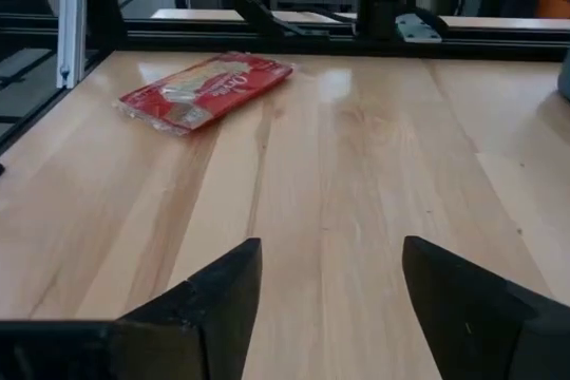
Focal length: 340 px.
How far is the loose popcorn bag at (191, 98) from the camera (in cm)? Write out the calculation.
Actual span: about 16.6 cm
Edges: (142, 119), (279, 62)
Apparent span = sqrt((279 - 142)^2 + (119 - 62)^2) = 148 px
Depth = focal length * actual span / apparent span = 340 * 16.6 / 148 = 38.1 cm
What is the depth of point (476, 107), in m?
0.36
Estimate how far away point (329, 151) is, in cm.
30.0
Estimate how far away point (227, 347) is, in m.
0.07
